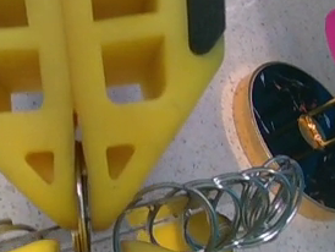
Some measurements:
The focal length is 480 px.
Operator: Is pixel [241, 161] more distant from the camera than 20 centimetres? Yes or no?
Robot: yes
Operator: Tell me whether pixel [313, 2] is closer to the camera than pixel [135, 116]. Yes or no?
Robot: no
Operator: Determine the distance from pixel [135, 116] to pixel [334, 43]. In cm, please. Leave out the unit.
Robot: 23.4
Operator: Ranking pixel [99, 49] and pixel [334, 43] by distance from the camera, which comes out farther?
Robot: pixel [334, 43]
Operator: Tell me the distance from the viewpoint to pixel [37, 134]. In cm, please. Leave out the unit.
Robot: 7.8
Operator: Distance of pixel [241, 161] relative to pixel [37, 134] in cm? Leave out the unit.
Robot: 36.1
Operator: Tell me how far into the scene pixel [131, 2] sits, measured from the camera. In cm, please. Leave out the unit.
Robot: 8.2
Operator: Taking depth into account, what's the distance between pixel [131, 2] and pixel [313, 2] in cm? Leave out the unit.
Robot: 63.4
